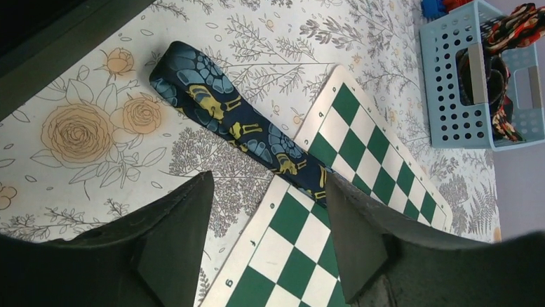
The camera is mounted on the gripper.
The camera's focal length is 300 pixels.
**Question:** What advance is still needed to bring the fingertips level with the basket at [453, 33]?
(1) 31.1 cm
(2) 54.9 cm
(3) 97.1 cm
(4) 17.6 cm
**Answer:** 1

**Question:** L/R offset to the basket at [453, 33] from the tips?
(1) right: 26.0 cm
(2) left: 26.0 cm
**Answer:** 1

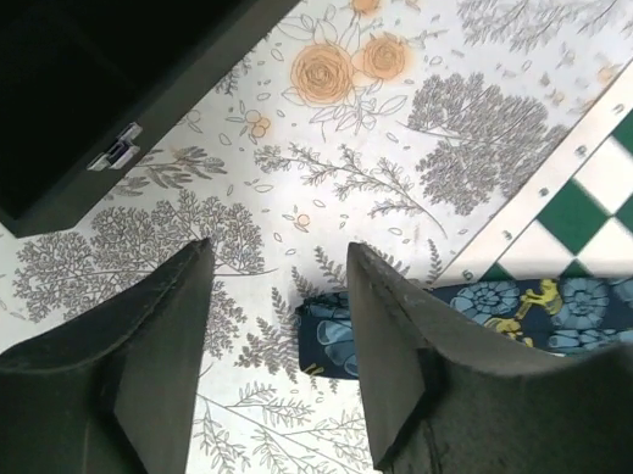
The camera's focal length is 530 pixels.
**Question:** What advance is still needed to bring the fingertips level with the fabric at [573, 314]?
(1) 4.5 cm
(2) 6.6 cm
(3) 9.5 cm
**Answer:** 2

**Question:** L/R offset to the fabric at [573, 314] from the tips?
(1) right: 18.2 cm
(2) left: 18.2 cm
**Answer:** 1

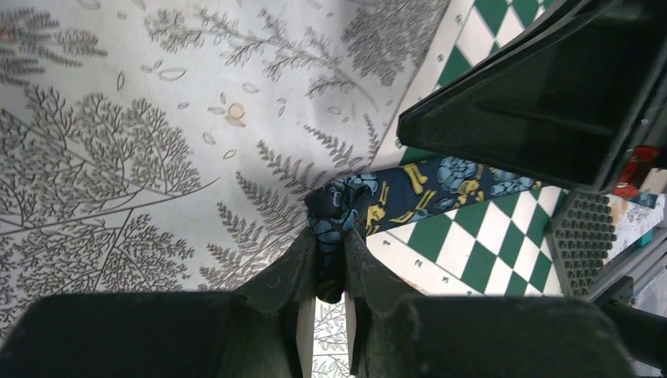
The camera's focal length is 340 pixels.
**Question:** What advance is still needed to bring the fingertips level with the fabric at [381, 200]?
(1) 9.4 cm
(2) 4.6 cm
**Answer:** 2

**Question:** L/R offset to the fabric at [381, 200] from the tips?
(1) right: 3.0 cm
(2) left: 3.0 cm
**Answer:** 1

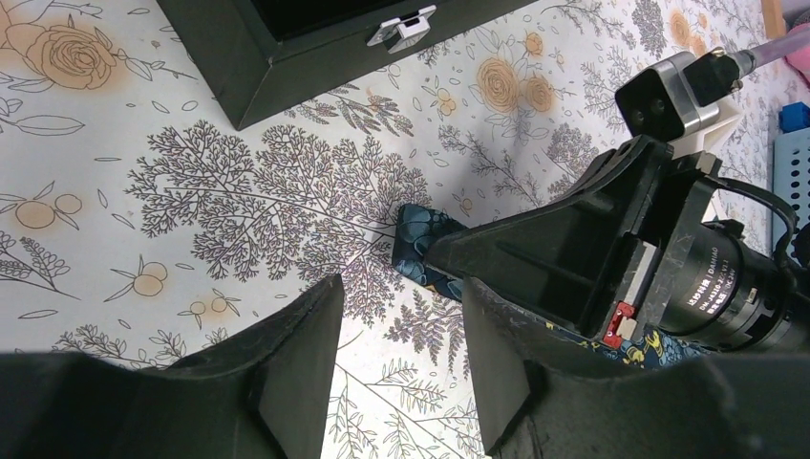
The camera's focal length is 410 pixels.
**Question:** What advance is still needed to bring the fingertips level with the fabric at [178, 219]?
(1) 2.9 cm
(2) 4.2 cm
**Answer:** 2

**Question:** L/R offset to the black box at [277, 50] from the tips?
(1) right: 4.1 cm
(2) left: 4.1 cm
**Answer:** 2

